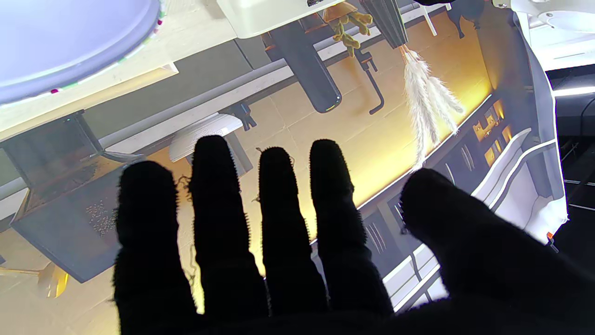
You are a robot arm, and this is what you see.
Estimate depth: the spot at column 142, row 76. 45.7 centimetres.
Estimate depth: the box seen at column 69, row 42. 15.3 centimetres.
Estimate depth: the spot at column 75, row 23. 14.7 centimetres.
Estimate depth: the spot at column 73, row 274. 40.8 centimetres.
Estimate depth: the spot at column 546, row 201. 103.6 centimetres.
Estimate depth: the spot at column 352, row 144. 62.3 centimetres.
